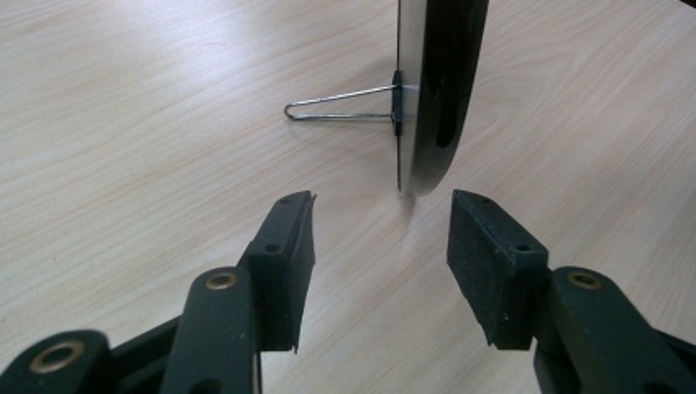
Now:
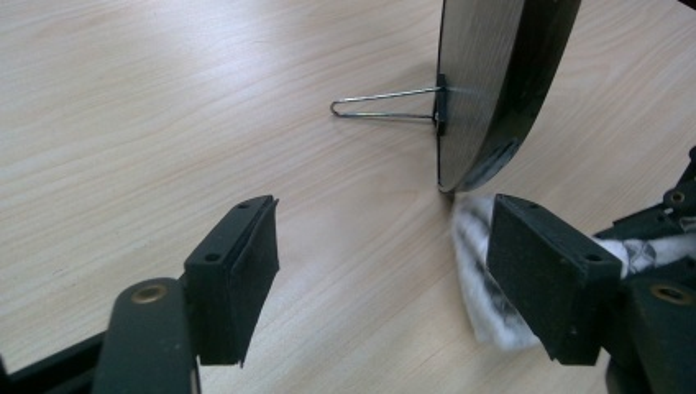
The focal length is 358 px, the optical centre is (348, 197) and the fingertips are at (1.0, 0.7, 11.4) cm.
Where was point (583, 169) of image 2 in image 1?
[548, 162]
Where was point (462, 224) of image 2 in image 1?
[422, 226]
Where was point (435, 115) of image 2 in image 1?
[393, 114]
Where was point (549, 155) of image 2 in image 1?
[513, 148]
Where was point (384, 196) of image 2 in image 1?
[343, 201]
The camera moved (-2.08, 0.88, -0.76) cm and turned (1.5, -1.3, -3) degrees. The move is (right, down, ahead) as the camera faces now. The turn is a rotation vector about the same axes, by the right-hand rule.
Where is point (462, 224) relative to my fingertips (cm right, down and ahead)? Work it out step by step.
In image 1: (422, 226)
Lens distortion: small
With the camera's turn undone = (422, 226) rotated by (-1.5, 1.3, 3) degrees = (429, 240)
Shift in x = 429 - 462 = -33 px
Pixels from centre = 429 - 348 = 81 px
Depth = (focal length · move right - pixels from centre · move ahead) / shift = (358 · (-2.08) - 81 · (-0.76)) / (-33) = (-744.64 - (-61.56)) / (-33) = -683.08 / (-33) = 20.7 cm
Right of the camera = (x - centre x) · depth / focal length = (462 - 348) · 20.7 / 358 = 6.6 cm
Down from the camera = (y - centre y) · depth / focal length = (224 - 197) · 20.7 / 358 = 1.6 cm
Offset = (right, down, depth) - fingertips = (6.6, 1.6, 20.7) - (1.0, 0.7, 11.4) = (5.6, 0.9, 9.3) cm
If I closed now, would that point be between the fingertips? no
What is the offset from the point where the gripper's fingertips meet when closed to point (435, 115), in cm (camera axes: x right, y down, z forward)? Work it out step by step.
In image 1: (393, 114)
Lens distortion: small
With the camera's turn undone = (393, 114) rotated by (-1.5, 1.3, 3) degrees = (405, 126)
Shift in x = 405 - 435 = -30 px
Pixels from centre = 405 - 348 = 57 px
Depth = (focal length · move right - pixels from centre · move ahead) / shift = (358 · (-2.08) - 57 · (-0.76)) / (-30) = (-744.64 - (-43.32)) / (-30) = -701.32 / (-30) = 23.4 cm
Right of the camera = (x - centre x) · depth / focal length = (435 - 348) · 23.4 / 358 = 5.7 cm
Down from the camera = (y - centre y) · depth / focal length = (115 - 197) · 23.4 / 358 = -5.4 cm
Offset = (right, down, depth) - fingertips = (5.7, -5.4, 23.4) - (1.0, 0.7, 11.4) = (4.7, -6.1, 12.0) cm
If I closed now, would that point be between the fingertips? no
